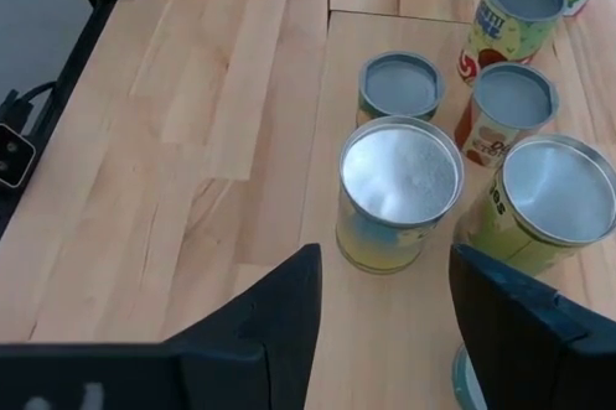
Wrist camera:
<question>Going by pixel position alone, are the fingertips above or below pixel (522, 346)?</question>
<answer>Above</answer>
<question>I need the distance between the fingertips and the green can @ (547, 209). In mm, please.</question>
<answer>About 142 mm</answer>
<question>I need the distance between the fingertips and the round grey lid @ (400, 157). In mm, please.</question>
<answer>About 123 mm</answer>
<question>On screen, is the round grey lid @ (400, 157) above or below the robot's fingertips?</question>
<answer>Above</answer>
